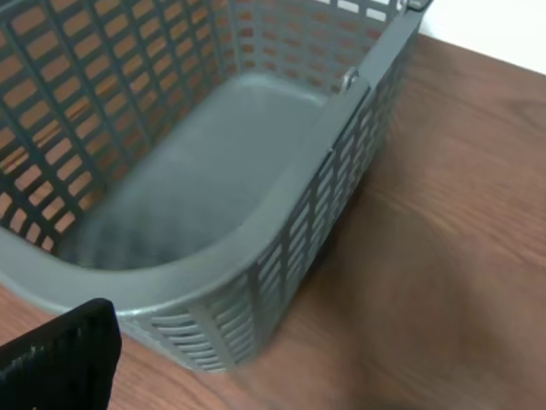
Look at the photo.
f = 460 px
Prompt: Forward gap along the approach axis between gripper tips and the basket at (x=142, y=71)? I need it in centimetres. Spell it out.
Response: forty centimetres

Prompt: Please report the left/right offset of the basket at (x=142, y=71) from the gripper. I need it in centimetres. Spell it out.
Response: left by twenty centimetres

